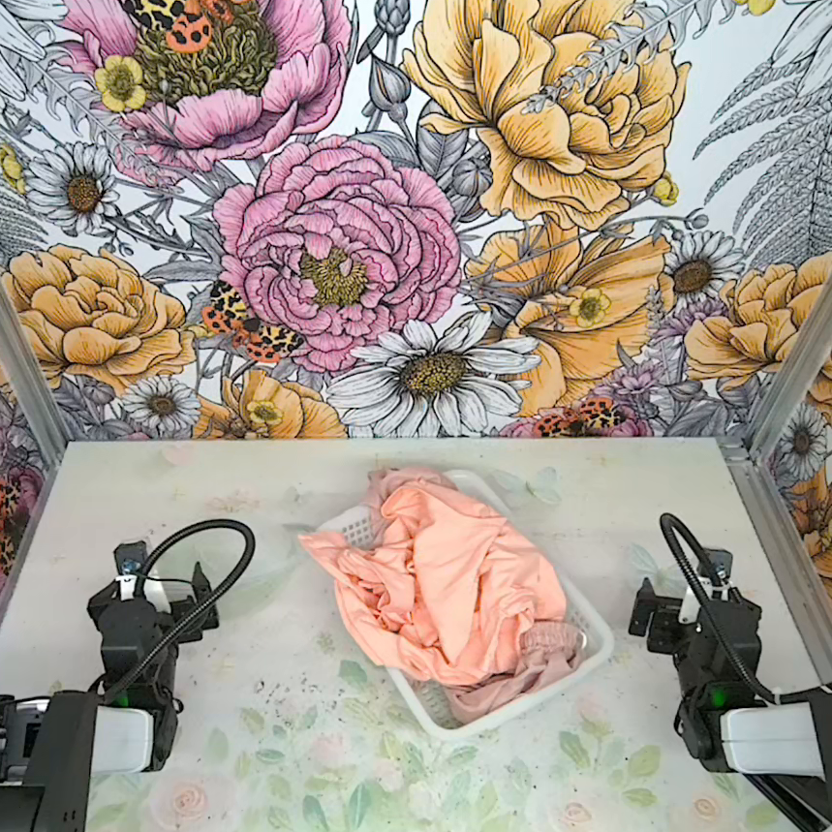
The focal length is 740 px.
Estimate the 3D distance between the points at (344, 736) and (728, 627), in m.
0.46
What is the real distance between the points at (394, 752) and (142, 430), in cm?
70.8
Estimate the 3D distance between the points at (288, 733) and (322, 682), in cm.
8.0
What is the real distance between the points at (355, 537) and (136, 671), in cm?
40.7
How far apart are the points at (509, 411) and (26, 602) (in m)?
0.81
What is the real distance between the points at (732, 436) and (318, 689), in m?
0.85
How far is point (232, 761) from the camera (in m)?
0.89
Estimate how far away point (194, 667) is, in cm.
97.2
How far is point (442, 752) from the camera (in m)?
0.90
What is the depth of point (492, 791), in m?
0.87
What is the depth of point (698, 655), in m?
0.76
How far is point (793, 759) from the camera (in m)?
0.60
